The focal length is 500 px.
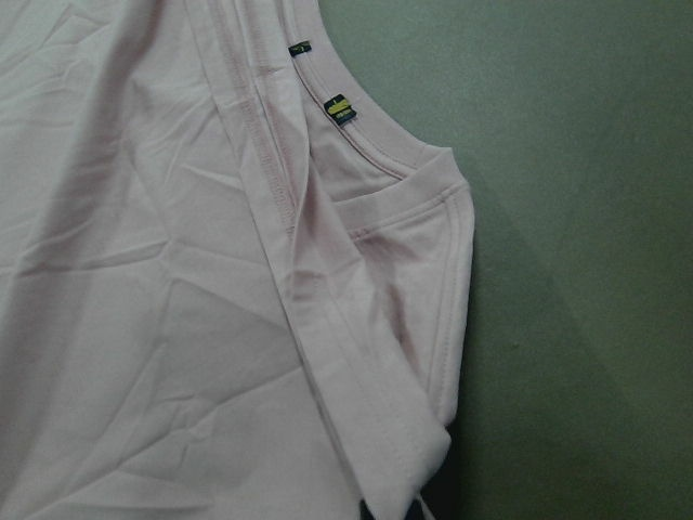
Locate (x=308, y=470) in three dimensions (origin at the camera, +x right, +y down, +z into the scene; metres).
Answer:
(-0.017, 0.090, 0.211)

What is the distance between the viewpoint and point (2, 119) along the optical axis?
319 millimetres

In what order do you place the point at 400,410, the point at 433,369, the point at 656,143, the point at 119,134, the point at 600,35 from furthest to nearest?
the point at 119,134 → the point at 600,35 → the point at 656,143 → the point at 433,369 → the point at 400,410

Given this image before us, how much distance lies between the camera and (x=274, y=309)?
0.785 feet

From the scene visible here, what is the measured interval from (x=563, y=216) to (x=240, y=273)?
15.4 centimetres

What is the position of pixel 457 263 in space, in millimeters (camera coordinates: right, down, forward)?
(48, 2, 218)

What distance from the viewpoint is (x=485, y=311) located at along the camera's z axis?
0.718 feet

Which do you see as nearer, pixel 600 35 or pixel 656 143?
pixel 656 143

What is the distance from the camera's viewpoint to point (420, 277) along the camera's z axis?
0.22 metres

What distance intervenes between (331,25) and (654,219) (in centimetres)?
19.5

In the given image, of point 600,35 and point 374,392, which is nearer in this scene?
point 374,392

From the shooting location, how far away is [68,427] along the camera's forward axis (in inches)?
9.55

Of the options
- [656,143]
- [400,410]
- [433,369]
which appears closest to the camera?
[400,410]

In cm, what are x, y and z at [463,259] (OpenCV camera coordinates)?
(5.1, 0.0, 21.9)

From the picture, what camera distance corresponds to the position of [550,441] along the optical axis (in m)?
0.20

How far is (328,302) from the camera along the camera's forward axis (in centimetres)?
21.3

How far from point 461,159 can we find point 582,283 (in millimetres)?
79

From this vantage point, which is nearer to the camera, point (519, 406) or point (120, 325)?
point (519, 406)

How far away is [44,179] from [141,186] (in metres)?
0.07

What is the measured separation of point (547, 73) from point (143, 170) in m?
0.22

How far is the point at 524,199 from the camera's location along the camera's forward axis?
0.23 metres

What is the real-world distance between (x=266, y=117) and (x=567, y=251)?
165mm

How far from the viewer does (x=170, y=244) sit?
264 mm
